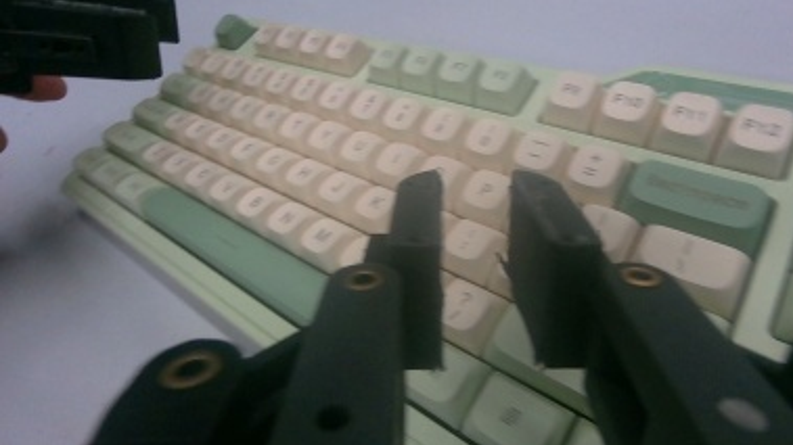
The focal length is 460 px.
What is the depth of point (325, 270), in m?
0.151
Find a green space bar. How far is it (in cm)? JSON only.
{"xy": [285, 283], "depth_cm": 14.8}
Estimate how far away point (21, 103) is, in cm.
34.1
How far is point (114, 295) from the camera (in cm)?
20.0
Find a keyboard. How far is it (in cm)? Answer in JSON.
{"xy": [718, 170], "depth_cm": 13.1}
